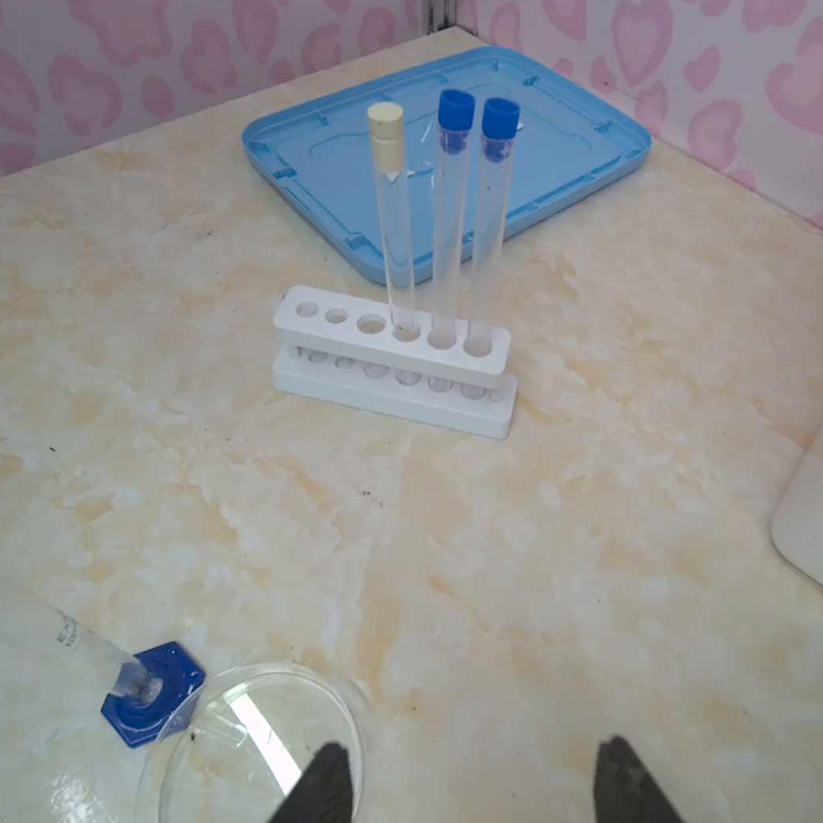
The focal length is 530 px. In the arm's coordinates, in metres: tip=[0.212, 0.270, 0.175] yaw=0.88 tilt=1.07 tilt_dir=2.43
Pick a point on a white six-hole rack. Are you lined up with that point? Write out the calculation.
White six-hole rack: at (344, 361)
Spot straight below the gripper: (446, 819)
Gap right in the picture: about -0.070 m
Gap up in the picture: about 0.230 m
Picture right, in the arm's axes = (cos(yaw), sin(yaw)) = (cos(0.88), sin(0.88)) = (0.637, 0.771)
Picture up, in the arm's axes = (-sin(yaw), cos(yaw)) = (-0.771, 0.637)
Move = gap right * picture right + gap up * picture up = -0.070 * (0.637, 0.771) + 0.230 * (-0.771, 0.637) = (-0.222, 0.093) m
Goal = tip + move = (0.212, 0.270) + (-0.222, 0.093) = (-0.010, 0.363) m
Length of the move = sqrt((-0.222)^2 + 0.093^2) = 0.241 m
Lined up (within 0.02 m)? 0.241 >= 0.02, so no
